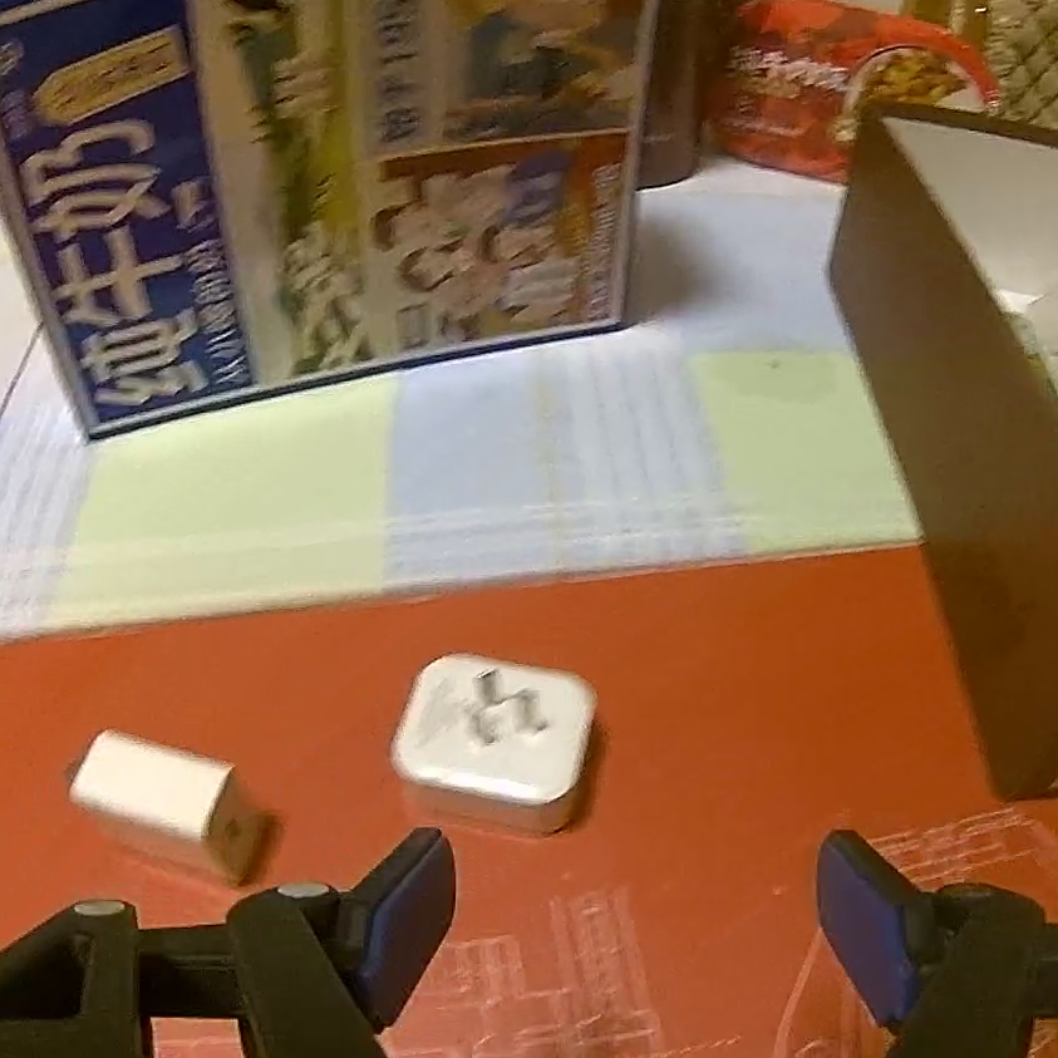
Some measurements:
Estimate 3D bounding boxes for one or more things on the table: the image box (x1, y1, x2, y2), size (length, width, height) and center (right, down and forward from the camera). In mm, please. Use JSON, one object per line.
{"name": "small white box", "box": [70, 730, 267, 885], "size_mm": [57, 29, 40], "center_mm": [-118, 91, 279]}

